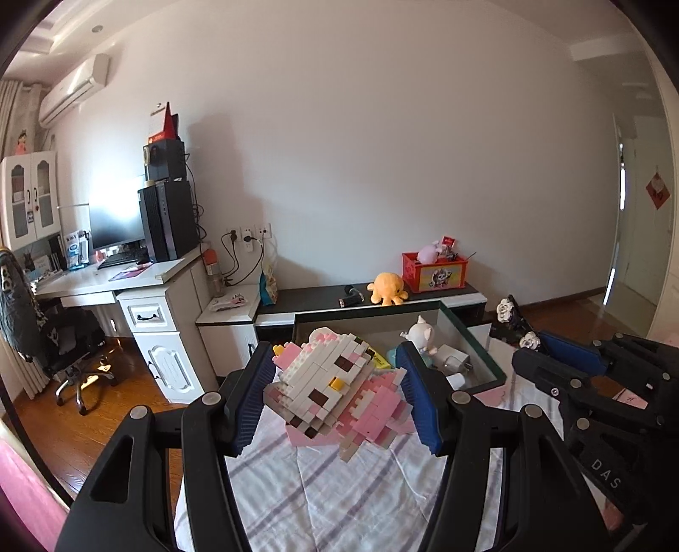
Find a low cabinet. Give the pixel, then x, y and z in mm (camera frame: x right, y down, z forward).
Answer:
[323, 301], at (-53, 112, 1316)

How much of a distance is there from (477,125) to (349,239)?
3.680ft

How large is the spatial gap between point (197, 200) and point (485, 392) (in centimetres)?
150.7

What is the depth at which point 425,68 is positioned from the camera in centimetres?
111.1

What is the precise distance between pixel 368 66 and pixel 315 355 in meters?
1.605

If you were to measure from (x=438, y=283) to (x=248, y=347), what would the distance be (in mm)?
1030

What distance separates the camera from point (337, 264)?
1.474 meters

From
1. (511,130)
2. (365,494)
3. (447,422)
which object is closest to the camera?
(447,422)

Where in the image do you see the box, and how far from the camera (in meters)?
(469, 337), 0.366 meters

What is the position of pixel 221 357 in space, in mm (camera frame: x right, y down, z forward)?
(-570, 395, 1200)

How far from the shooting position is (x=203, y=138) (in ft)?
3.832

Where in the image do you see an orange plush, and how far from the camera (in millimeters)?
[385, 288], 1233 millimeters

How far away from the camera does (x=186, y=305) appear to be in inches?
41.33

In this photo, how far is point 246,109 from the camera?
1.142 meters

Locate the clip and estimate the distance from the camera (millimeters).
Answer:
(515,322), 130 millimeters

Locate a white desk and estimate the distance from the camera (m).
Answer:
(169, 297), 0.916 m

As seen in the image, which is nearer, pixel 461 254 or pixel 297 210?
pixel 297 210

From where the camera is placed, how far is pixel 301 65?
1078 millimetres

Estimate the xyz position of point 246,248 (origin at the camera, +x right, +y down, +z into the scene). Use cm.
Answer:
(-47.8, -16.9, 138.1)

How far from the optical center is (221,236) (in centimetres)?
136.0

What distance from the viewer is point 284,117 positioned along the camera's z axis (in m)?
1.180

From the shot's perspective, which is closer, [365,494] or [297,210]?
[365,494]
